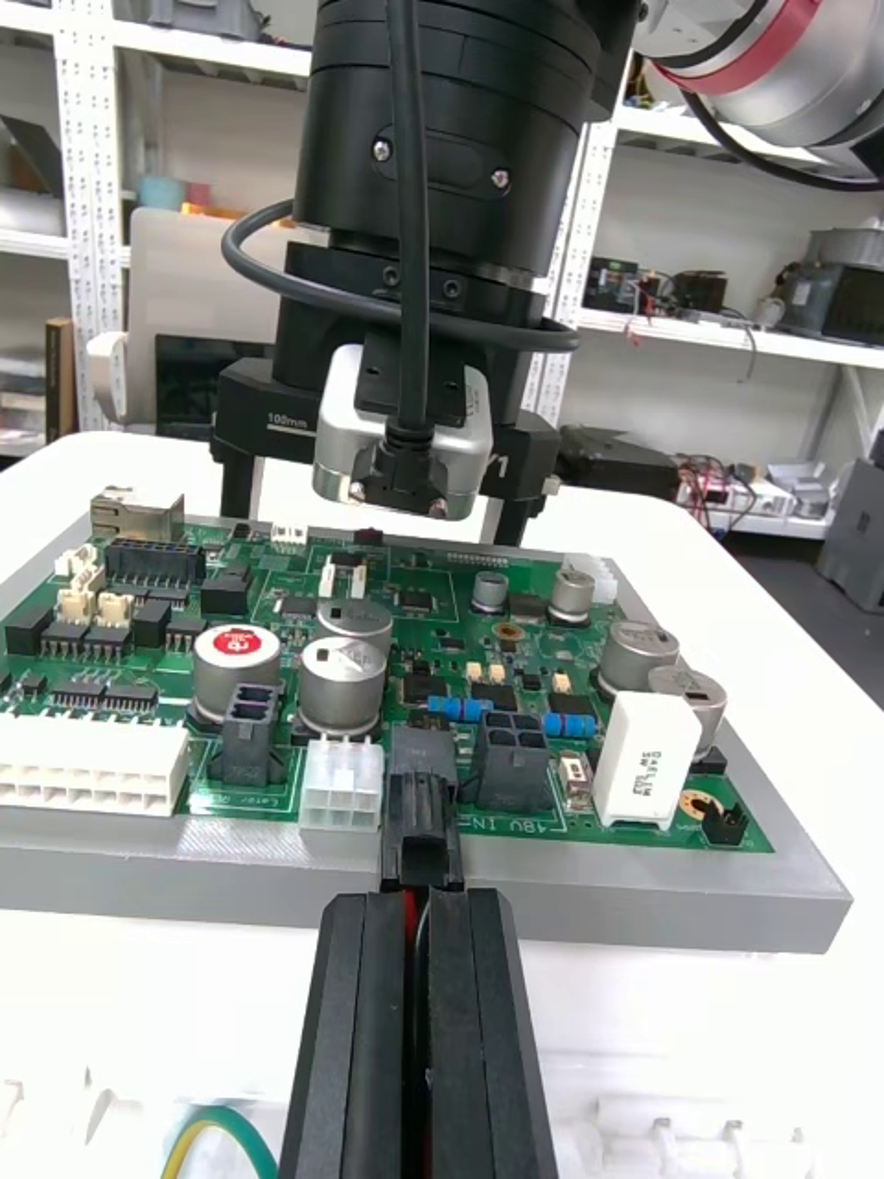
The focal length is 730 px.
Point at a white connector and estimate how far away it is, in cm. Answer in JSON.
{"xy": [50, 763], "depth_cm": 11.6}
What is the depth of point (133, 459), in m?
0.763
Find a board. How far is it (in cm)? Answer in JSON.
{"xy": [450, 583], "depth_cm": 22.9}
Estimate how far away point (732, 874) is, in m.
0.123
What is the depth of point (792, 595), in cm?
237.1
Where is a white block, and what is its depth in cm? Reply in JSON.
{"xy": [645, 759], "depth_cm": 12.4}
